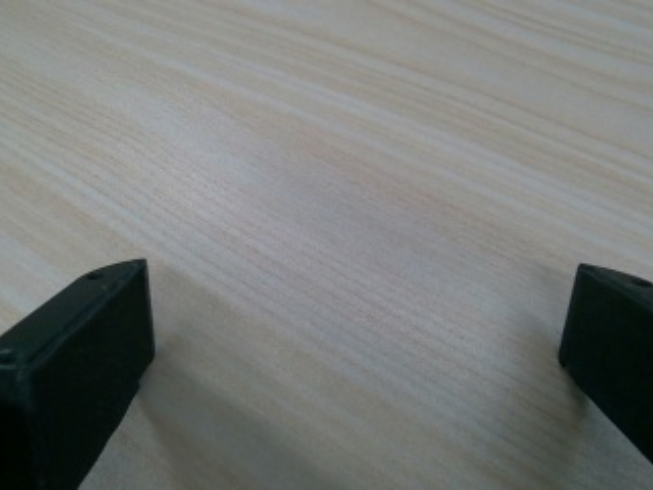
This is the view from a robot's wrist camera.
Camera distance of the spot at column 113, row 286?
approx. 6.7 centimeters
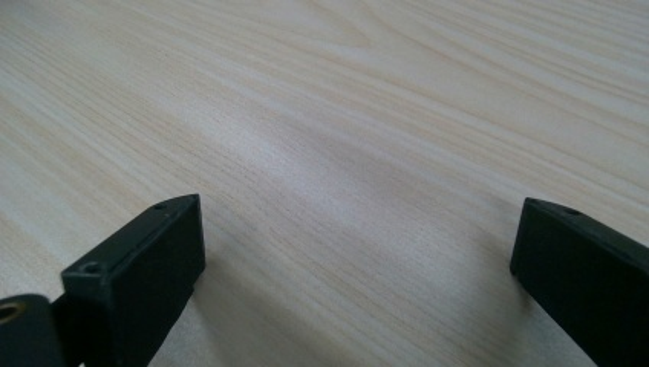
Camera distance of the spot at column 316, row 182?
approx. 11.2 centimeters
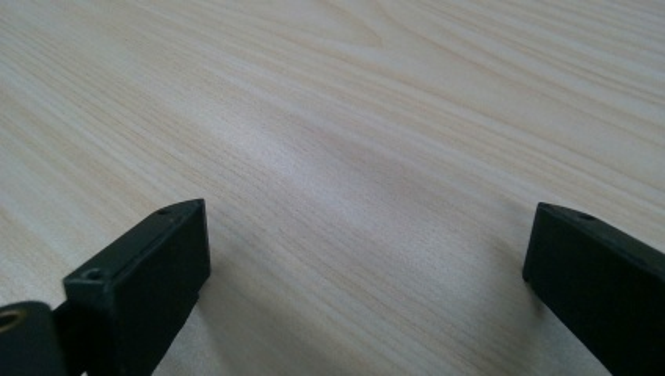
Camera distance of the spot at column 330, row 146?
approx. 11.9 centimeters
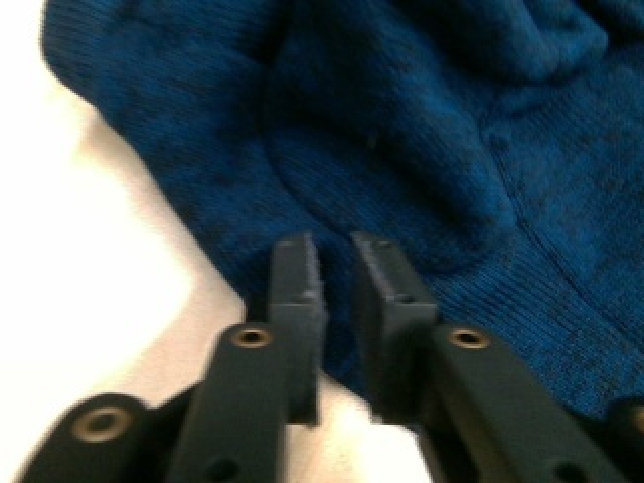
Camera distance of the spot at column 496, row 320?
approx. 10.5 centimeters
